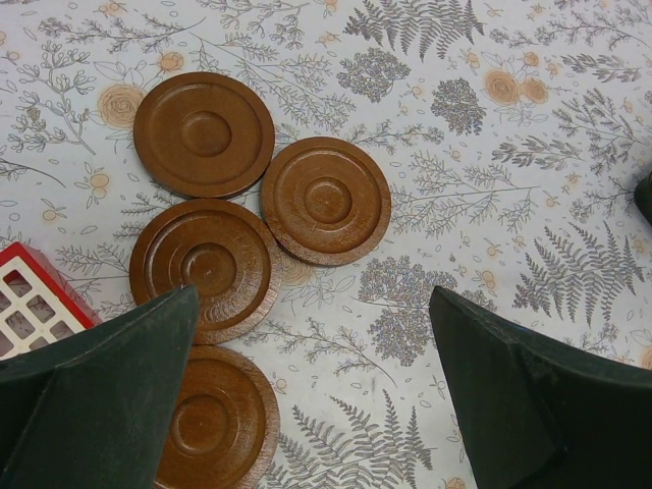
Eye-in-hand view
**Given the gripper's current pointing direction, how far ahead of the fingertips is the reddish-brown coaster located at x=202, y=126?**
I'd say 19.8 cm.

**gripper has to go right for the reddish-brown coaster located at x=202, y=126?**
No

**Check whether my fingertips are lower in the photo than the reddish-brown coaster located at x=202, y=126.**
Yes.

